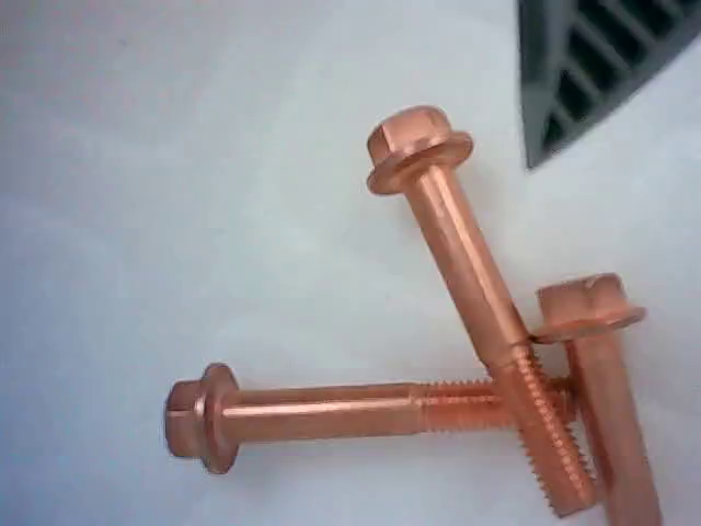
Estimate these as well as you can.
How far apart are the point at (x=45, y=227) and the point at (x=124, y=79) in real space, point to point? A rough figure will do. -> 3 inches
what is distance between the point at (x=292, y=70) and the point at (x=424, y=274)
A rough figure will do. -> 4 inches
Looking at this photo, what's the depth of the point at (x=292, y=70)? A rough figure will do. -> 8 inches
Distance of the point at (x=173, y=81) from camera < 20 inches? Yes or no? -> yes
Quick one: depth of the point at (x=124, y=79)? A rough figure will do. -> 8 inches
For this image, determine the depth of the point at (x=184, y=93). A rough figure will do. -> 8 inches
